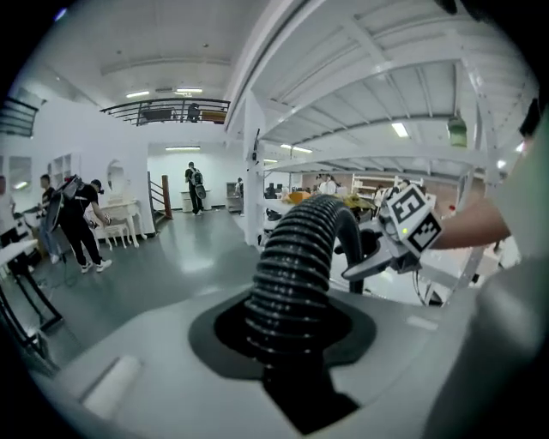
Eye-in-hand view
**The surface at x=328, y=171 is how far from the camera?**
approximately 141 cm

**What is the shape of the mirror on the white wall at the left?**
The mirror on the white wall is oval with an arched top.

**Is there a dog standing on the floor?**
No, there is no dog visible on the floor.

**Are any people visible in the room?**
Yes, several people are visible in the room.

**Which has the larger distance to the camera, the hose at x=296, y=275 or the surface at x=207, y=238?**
the surface at x=207, y=238

